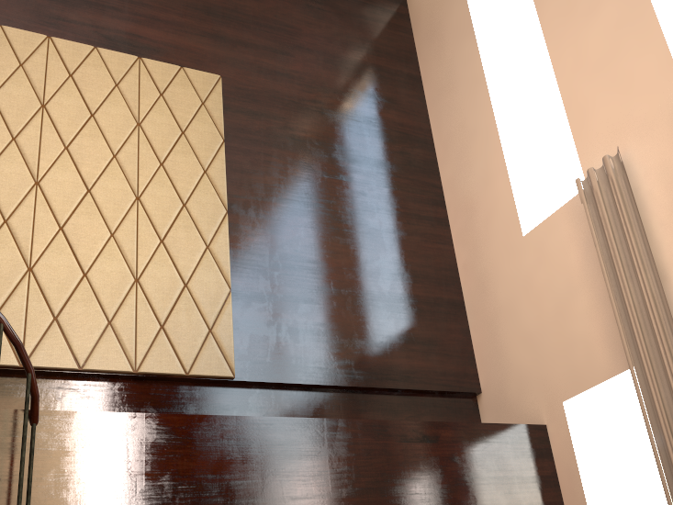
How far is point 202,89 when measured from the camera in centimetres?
593

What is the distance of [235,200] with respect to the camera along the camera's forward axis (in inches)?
222

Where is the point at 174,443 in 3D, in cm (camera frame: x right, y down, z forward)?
(-79, 94, 405)

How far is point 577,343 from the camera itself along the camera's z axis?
4979 millimetres

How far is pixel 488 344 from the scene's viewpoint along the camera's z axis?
5.79m

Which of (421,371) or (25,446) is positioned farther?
(421,371)

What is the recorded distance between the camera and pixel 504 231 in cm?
578

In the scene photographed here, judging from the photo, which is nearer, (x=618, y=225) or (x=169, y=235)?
(x=618, y=225)

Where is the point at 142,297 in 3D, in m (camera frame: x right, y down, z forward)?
(-1.17, 0.27, 4.97)

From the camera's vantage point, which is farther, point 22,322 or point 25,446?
point 22,322

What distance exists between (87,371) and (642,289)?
3122 mm

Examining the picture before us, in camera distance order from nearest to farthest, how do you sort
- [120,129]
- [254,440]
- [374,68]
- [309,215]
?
1. [254,440]
2. [120,129]
3. [309,215]
4. [374,68]

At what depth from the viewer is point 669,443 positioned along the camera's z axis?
414cm

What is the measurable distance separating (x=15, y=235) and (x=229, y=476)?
6.35ft

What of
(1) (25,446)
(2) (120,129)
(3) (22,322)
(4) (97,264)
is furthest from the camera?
(2) (120,129)

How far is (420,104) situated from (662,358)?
3.44 meters

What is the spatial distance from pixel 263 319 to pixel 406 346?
1.07 metres

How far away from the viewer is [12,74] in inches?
209

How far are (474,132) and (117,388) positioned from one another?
3276 millimetres

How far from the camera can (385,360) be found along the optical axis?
5558mm

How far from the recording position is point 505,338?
18.5 ft

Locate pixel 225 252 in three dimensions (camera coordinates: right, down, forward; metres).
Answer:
(-0.72, 0.00, 5.37)

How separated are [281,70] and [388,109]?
96cm
